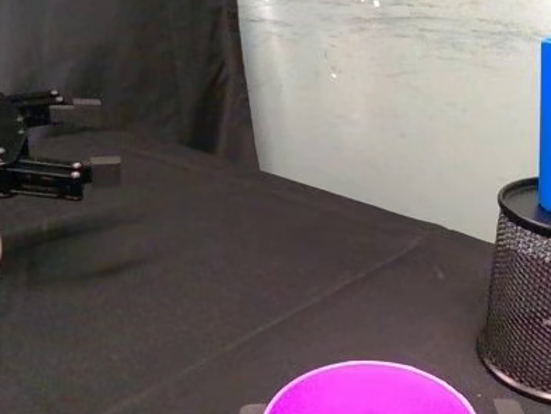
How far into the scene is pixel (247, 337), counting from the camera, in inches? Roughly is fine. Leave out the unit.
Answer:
14
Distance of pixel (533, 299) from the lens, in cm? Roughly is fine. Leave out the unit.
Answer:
26
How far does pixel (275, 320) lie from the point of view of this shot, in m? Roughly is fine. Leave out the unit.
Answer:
0.36
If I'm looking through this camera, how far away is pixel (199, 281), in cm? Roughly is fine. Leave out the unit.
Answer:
42
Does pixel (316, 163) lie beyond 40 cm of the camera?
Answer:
yes
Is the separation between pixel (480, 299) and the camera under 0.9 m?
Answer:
yes
